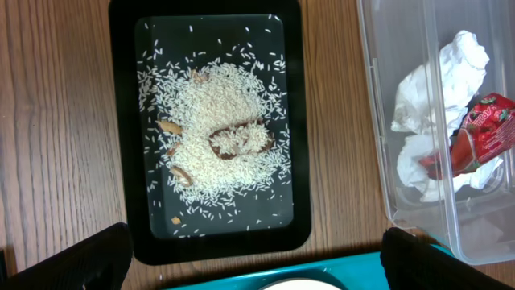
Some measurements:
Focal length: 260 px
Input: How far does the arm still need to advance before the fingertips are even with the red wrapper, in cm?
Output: 21.2 centimetres.
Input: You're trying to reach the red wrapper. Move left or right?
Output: Right.
